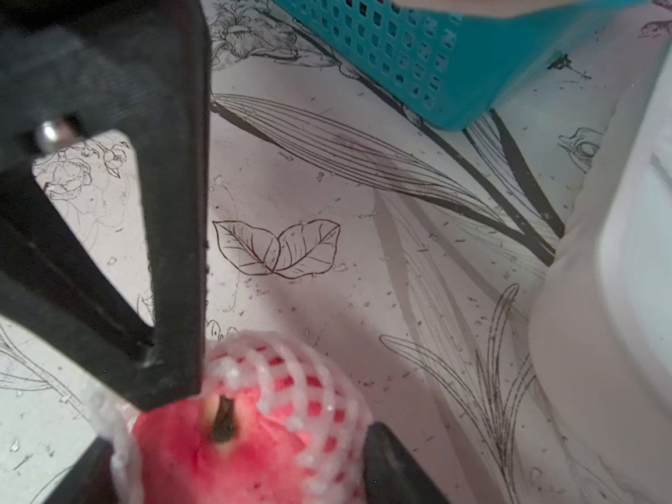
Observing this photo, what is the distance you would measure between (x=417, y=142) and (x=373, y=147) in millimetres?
26

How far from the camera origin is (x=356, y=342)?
186 millimetres

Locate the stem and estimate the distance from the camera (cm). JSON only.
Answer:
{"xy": [225, 421], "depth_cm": 9.3}

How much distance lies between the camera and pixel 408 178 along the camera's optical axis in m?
0.233

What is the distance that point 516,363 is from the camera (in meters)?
0.196

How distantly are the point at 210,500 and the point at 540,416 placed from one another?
0.485 feet

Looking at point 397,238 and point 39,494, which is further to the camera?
point 397,238

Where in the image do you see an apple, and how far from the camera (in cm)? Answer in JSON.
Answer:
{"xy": [225, 494], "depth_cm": 8.8}

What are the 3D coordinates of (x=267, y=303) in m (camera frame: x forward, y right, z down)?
(0.185, -0.034, 0.023)

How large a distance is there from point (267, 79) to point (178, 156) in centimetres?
21.5

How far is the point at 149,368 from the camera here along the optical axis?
0.263ft

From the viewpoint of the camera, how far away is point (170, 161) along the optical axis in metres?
0.058

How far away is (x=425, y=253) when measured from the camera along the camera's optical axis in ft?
0.698

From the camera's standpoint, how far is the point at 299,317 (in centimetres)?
18.6

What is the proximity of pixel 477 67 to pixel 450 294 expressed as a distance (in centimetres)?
9.9

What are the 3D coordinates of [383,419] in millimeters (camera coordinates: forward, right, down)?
(174, 17, 63)

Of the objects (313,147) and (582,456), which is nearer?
(582,456)

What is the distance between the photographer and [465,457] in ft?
0.572
